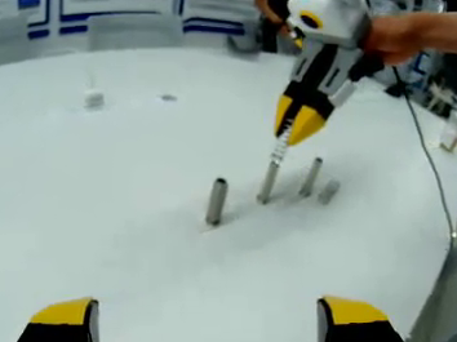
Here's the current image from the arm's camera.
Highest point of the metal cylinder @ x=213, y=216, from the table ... 5.6 centimeters
